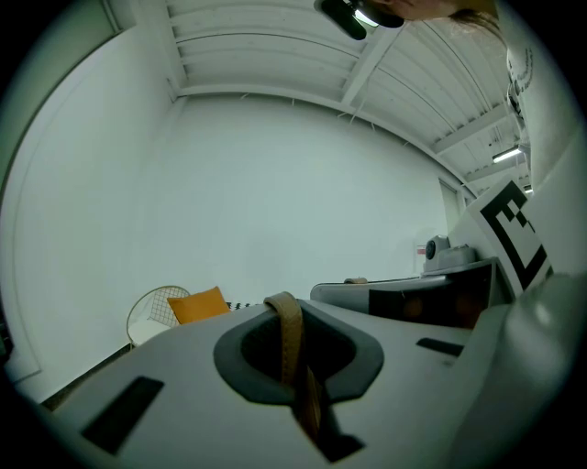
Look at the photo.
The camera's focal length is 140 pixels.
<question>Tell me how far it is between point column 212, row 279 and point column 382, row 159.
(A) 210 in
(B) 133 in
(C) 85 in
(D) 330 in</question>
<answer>(C) 85 in</answer>
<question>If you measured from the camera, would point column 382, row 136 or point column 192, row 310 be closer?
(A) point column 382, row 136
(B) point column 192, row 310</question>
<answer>(B) point column 192, row 310</answer>
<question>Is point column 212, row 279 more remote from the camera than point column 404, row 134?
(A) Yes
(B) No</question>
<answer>(B) No</answer>
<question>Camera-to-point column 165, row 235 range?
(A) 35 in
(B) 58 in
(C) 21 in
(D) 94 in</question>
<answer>(A) 35 in</answer>
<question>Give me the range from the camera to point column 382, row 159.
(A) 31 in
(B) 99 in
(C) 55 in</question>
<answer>(C) 55 in</answer>
